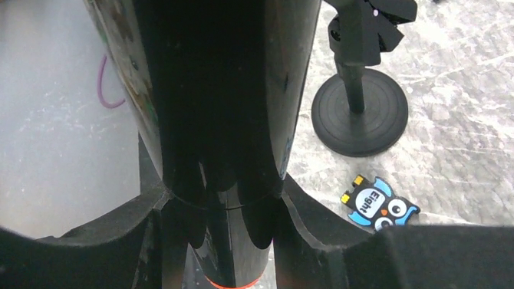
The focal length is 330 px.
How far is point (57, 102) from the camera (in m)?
0.597
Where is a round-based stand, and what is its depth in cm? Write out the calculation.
Location: (358, 135)
Opposite edges: (313, 123), (407, 103)
Size in the image = √((407 - 313)² + (123 - 103)²) = 96 px
Real size ≈ 10.8 cm
Distance from the camera = focal length · real size / size in the image = 330 · 10.8 / 96 = 37.1 cm
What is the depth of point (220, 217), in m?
0.098
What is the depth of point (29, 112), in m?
0.617
